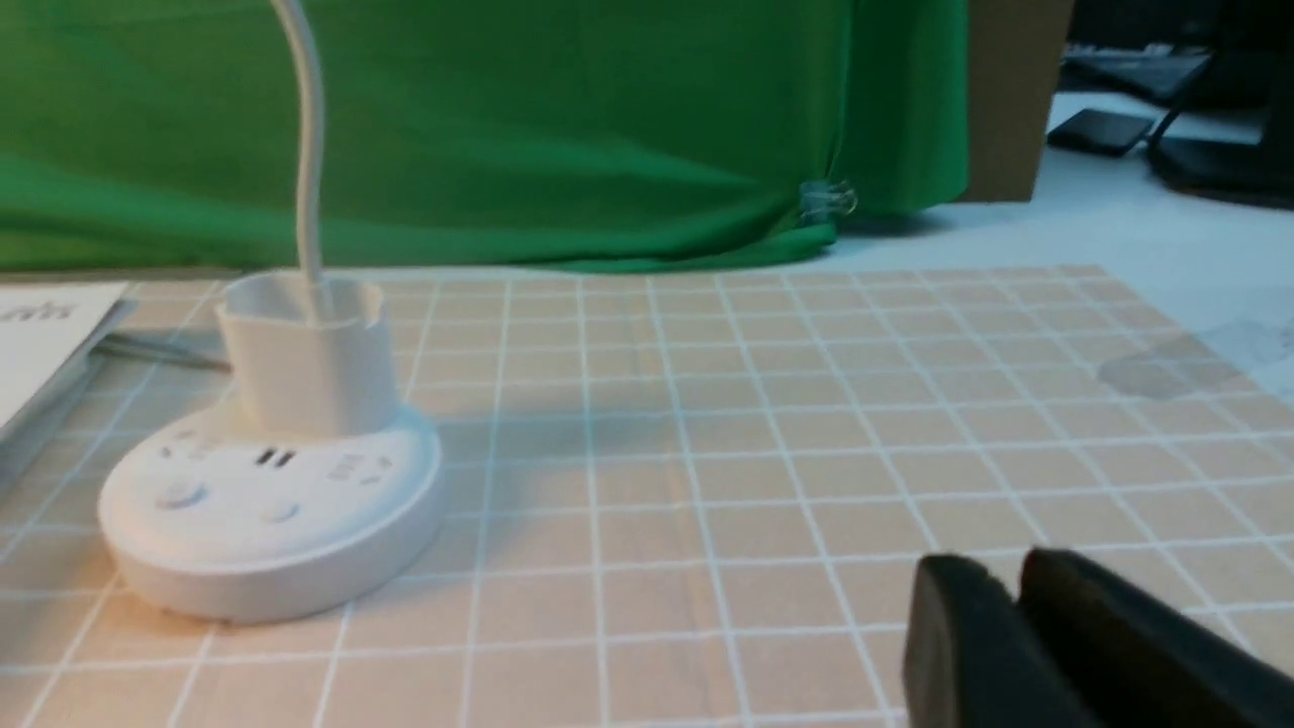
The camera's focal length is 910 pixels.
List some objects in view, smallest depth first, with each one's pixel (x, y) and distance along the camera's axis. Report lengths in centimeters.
white round device: [211, 516]; 34.6 cm
white book: [48, 335]; 44.8 cm
green cloth: [583, 134]; 60.7 cm
metal binder clip: [822, 201]; 63.7 cm
brown cardboard box: [1016, 47]; 69.6 cm
black monitor stand: [1262, 173]; 80.3 cm

